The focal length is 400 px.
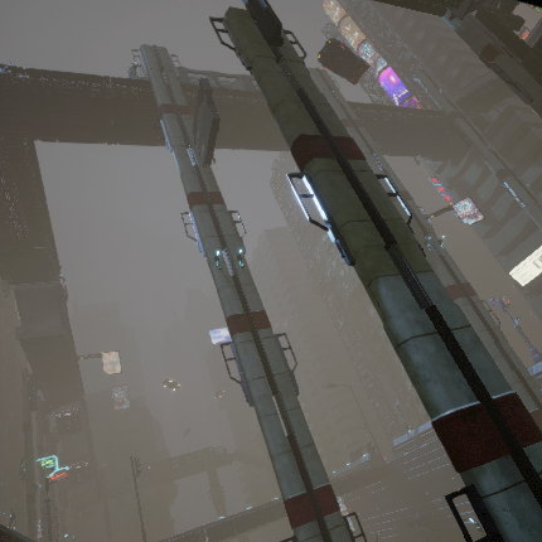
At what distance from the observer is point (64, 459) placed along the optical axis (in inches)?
2834

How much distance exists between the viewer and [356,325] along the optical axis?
79076 mm

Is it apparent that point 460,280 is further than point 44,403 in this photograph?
No

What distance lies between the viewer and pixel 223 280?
21.9 metres

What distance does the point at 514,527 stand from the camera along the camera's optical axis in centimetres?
696

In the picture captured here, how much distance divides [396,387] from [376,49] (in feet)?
180

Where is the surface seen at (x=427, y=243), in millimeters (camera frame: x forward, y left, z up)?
(28997, -11167, 1767)

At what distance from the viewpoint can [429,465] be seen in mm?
46400

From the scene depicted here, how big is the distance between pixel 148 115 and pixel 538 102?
27.7m

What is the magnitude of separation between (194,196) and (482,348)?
64.3 ft

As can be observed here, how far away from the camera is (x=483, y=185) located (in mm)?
51519

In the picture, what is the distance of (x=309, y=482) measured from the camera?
1631cm

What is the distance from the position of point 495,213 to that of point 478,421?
48.9 metres

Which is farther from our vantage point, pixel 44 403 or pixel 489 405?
pixel 44 403

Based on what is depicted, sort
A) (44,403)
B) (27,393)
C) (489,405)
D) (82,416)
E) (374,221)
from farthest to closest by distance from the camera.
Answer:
(82,416), (44,403), (27,393), (374,221), (489,405)

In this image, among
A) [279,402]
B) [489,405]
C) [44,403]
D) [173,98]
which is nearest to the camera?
[489,405]

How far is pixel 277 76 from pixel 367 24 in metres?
65.1

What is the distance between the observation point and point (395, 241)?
35.5 ft

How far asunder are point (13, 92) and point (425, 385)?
112 feet

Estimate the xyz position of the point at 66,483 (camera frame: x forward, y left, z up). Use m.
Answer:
(74.98, 39.99, -41.70)

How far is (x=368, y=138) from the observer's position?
36.1 m

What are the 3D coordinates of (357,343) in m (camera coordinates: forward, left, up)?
(77.06, -16.75, -14.37)

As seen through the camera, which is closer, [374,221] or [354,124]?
[374,221]
